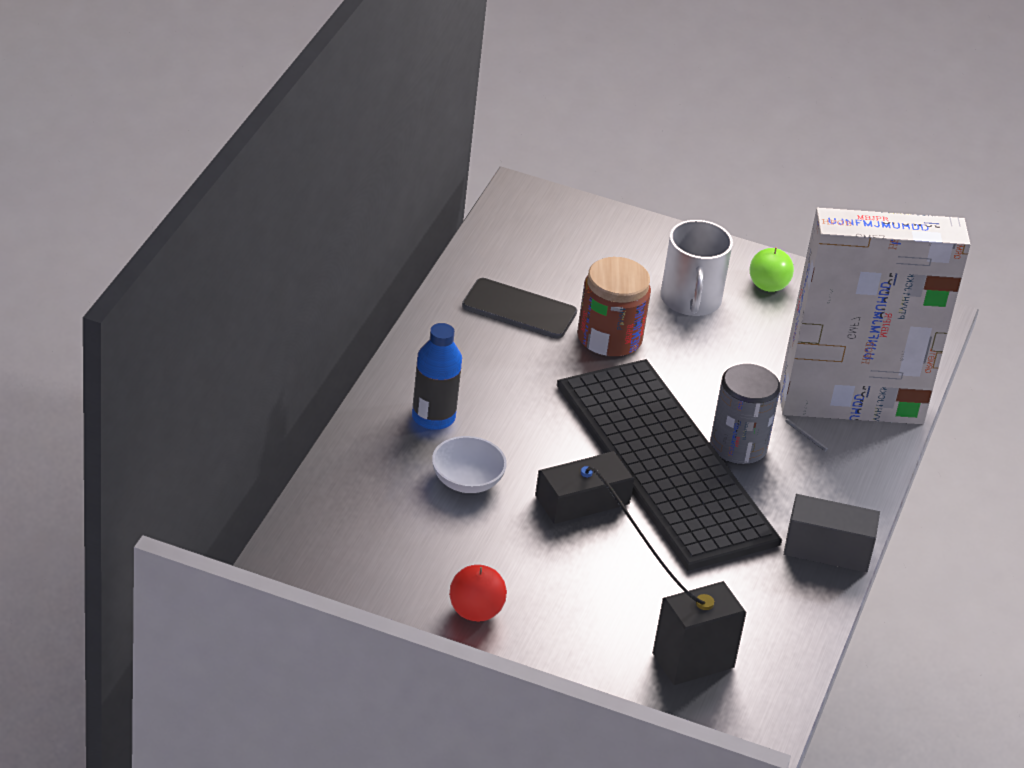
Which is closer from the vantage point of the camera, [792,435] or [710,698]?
[710,698]

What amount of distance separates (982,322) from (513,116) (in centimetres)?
96.2

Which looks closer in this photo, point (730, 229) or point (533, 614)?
point (533, 614)

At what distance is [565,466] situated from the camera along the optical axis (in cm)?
329.2

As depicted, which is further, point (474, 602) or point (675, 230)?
point (675, 230)

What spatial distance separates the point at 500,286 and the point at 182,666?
0.867m

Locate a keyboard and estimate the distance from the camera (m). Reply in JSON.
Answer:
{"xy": [669, 464], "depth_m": 3.357}

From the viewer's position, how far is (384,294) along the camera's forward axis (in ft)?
11.944

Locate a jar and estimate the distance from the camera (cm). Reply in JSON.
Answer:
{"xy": [614, 306], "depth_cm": 347.2}

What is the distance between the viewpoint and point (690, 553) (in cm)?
324.1

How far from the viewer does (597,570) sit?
3.226m

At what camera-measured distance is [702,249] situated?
143.36 inches

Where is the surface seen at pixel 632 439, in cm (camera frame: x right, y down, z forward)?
(15.0, 6.9, 338.6)

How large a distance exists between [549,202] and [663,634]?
2.892ft

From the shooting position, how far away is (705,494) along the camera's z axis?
3321 mm

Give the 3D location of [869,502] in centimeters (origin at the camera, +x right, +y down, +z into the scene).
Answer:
(44.4, 14.7, 336.5)

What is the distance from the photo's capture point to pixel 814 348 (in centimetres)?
340.3

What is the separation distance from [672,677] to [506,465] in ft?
1.218

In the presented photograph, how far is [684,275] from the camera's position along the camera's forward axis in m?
3.576
